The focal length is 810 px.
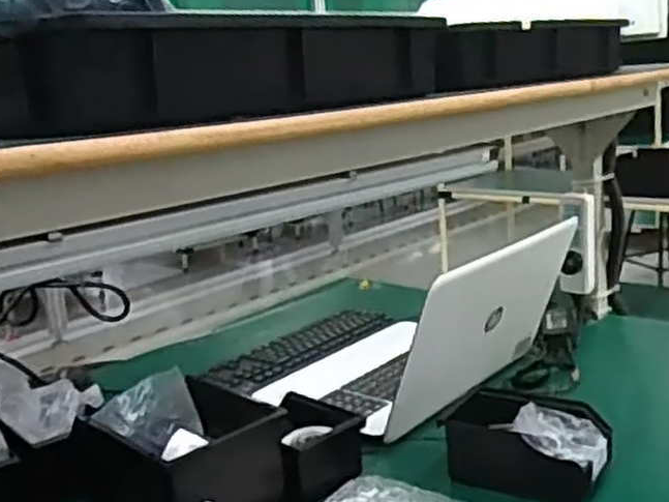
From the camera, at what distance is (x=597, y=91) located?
1.03 m

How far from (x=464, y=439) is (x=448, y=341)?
0.13 meters

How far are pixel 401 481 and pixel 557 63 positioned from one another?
1.903 ft

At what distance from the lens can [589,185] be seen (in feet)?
4.39

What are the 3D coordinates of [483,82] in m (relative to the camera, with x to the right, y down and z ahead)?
(0.184, -0.208, 0.981)

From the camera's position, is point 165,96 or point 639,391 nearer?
point 165,96

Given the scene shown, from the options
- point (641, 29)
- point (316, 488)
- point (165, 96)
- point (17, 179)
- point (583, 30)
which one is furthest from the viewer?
point (641, 29)

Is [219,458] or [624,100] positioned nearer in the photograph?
[219,458]

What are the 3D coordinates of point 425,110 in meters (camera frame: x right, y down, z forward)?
(0.087, -0.134, 0.764)

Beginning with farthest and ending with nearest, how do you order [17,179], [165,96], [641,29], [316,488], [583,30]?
1. [641,29]
2. [583,30]
3. [316,488]
4. [165,96]
5. [17,179]

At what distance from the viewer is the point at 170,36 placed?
566mm

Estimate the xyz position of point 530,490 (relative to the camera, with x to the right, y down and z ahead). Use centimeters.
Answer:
(22.0, 26.6, 91.5)

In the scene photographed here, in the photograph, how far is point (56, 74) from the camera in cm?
55.2

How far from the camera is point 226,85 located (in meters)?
0.63

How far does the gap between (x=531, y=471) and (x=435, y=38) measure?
0.49 metres

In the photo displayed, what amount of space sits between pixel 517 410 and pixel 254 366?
1.566ft

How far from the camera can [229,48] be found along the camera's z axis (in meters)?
0.62

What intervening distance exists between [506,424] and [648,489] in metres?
0.17

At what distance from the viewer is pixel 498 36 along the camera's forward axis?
960 millimetres

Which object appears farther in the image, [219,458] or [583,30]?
[583,30]

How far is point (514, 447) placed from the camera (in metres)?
0.92

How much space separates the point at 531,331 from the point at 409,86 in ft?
1.94

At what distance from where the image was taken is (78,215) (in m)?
0.56
